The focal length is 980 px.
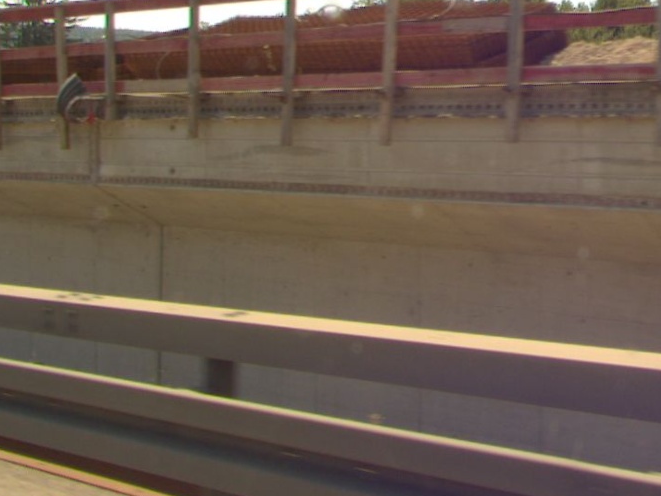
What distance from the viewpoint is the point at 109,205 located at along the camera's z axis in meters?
15.5

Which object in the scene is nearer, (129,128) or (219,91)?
(219,91)

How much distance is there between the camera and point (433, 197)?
10.6 metres

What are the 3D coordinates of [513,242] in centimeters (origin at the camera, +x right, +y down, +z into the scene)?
(202, -4, 1082)

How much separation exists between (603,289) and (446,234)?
1.97 meters

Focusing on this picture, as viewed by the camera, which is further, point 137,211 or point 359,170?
point 137,211

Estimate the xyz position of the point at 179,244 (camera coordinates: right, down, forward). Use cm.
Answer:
(-211, -7, 1524)

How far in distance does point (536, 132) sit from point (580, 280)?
192 centimetres

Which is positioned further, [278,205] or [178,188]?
[178,188]

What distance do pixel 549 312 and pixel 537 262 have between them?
563 mm

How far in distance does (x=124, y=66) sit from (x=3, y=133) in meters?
1.91

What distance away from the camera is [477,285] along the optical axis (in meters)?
11.6

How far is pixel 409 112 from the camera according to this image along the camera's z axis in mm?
10729

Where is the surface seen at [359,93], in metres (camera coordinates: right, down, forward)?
(0.33, -1.67, 11.19)

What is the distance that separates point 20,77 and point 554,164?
401 inches

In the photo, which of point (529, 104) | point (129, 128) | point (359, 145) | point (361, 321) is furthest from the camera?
point (129, 128)

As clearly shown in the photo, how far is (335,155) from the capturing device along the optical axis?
11.5m

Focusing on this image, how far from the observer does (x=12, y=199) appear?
17.2 meters

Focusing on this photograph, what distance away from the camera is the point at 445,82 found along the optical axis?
10.1 m

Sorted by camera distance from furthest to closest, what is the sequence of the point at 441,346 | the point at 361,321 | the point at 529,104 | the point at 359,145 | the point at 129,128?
the point at 129,128, the point at 361,321, the point at 441,346, the point at 359,145, the point at 529,104

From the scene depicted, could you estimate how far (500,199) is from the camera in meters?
9.97

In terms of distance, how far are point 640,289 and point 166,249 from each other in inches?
306

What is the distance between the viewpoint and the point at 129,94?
13953mm
